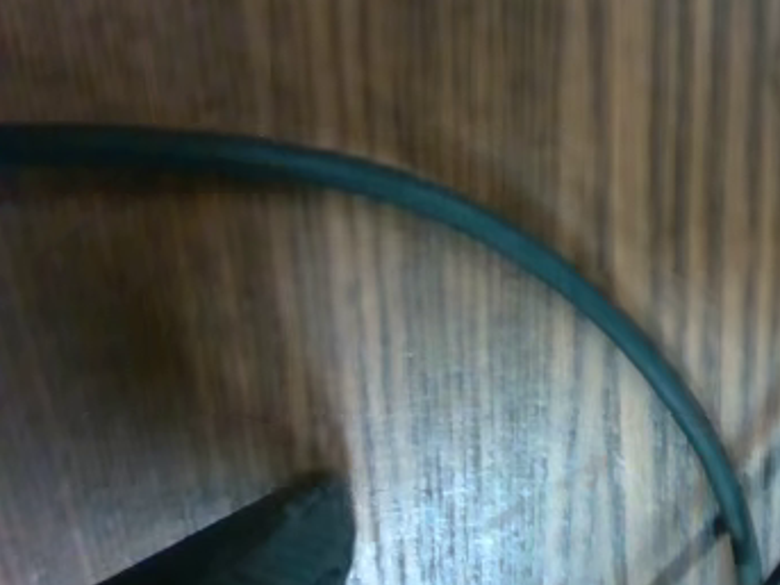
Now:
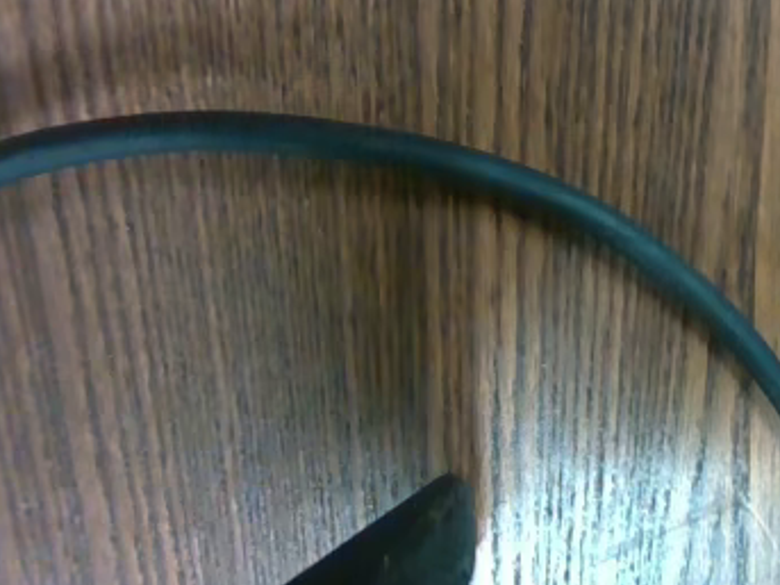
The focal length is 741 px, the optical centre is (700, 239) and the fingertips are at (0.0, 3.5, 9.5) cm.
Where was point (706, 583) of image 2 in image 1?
[587, 538]
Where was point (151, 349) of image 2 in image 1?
out of view
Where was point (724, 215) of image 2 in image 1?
[579, 196]
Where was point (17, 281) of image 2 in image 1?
out of view
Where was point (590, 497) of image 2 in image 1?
[469, 474]
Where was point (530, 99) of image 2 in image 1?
[376, 97]
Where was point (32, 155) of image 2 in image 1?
out of view
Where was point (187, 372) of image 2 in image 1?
[4, 403]
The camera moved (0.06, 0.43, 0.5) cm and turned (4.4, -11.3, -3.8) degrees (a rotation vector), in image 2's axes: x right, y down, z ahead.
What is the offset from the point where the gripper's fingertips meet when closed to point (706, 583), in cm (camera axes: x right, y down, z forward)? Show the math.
In image 1: (587, 538)
Lens distortion: small
Without the rotation = (587, 538) rotated by (-4.4, 11.3, 3.8) degrees = (711, 598)
Shift in y = 598 - 583 = 15 px
Pixels from centre = 598 - 239 = 359 px
Depth = (focal length * move down - pixels from centre * move ahead) / shift = (741 * 0.43 - 359 * 0.5) / 15 = (318.63 - 179.5) / 15 = 139.13 / 15 = 9.3 cm
Right of the camera = (x - centre x) * depth / focal length = (706 - 700) * 9.3 / 741 = 0.1 cm
Down from the camera = (y - centre y) * depth / focal length = (583 - 239) * 9.3 / 741 = 4.3 cm
From the fingertips = (right, down, depth) - fingertips = (0.1, 4.3, 9.3) - (0.0, 3.5, 9.5) = (0.1, 0.8, -0.2) cm
Is that point where the fingertips would close? yes
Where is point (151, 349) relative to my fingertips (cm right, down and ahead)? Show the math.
In image 1: out of view, so can't triangulate
Estimated depth ≈ 8.9 cm
Right of the camera = (x - centre x) * depth / focal length = (151 - 700) * 8.9 / 741 = -6.6 cm
Down from the camera = (y - centre y) * depth / focal length = (349 - 239) * 8.9 / 741 = 1.3 cm
From the fingertips = (right, down, depth) - fingertips = (-6.6, 1.3, 8.9) - (0.0, 3.5, 9.5) = (-6.6, -2.2, -0.6) cm
Is that point where the fingertips would close? no
